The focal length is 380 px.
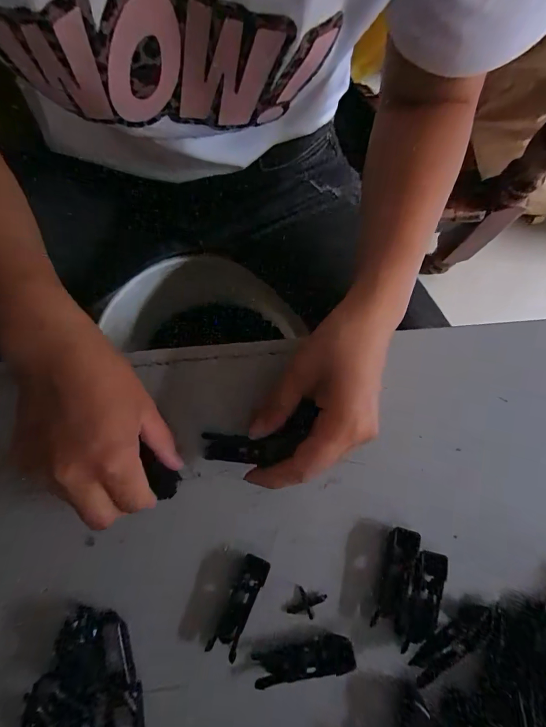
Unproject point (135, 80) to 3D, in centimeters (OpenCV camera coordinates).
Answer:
(-8.1, -16.7, 22.2)

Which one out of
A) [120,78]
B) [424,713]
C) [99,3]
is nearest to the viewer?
[99,3]

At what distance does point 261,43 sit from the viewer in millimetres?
201

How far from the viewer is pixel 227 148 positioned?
0.313m

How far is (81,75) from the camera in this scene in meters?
0.210

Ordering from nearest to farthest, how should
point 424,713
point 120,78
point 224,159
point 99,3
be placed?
point 99,3, point 120,78, point 424,713, point 224,159

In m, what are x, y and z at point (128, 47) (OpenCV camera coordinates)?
(-0.079, -0.172, 0.205)

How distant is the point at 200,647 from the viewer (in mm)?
252

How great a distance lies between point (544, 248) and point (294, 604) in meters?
1.219

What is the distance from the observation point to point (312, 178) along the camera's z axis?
1.385 feet

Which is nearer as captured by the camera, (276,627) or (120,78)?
(120,78)

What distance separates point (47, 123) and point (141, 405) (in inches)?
9.35

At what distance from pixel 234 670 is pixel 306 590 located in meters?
0.069

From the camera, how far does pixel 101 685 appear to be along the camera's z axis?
0.812ft

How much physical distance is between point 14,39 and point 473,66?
0.841 ft

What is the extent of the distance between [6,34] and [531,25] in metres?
0.289

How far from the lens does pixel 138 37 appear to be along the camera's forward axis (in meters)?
0.203

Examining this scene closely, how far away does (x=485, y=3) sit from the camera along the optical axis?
20.0cm

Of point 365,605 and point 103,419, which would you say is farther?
point 365,605

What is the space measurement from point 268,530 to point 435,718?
153mm

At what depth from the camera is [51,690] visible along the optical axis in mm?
241

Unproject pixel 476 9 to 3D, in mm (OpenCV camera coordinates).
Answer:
(110, -191, 203)
